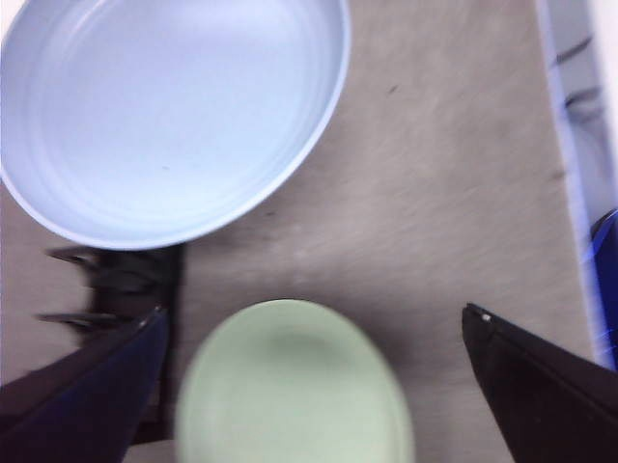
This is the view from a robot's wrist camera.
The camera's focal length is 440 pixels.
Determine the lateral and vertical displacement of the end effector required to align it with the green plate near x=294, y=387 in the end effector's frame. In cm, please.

Left: 1.8 cm, down: 17.8 cm.

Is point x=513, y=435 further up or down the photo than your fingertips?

Down.

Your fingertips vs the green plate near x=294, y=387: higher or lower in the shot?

Higher.

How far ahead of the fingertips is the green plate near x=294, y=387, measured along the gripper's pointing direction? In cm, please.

18.3 cm.

